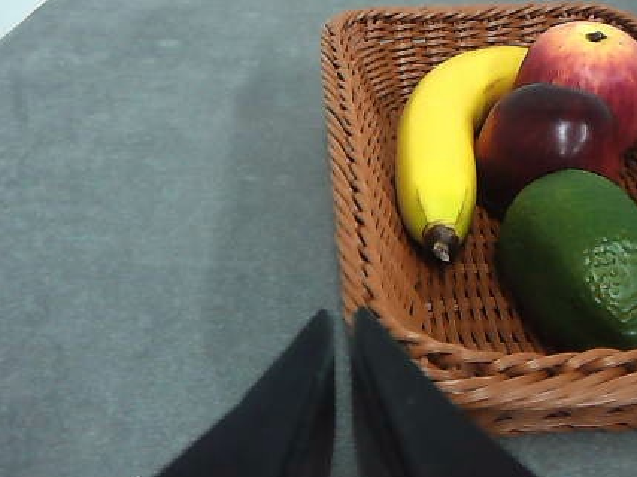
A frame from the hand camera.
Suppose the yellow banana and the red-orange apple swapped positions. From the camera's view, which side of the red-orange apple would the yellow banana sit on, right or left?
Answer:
right
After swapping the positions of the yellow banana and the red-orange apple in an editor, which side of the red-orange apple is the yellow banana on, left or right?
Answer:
right
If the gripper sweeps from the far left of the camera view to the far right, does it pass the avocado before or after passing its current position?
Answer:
after
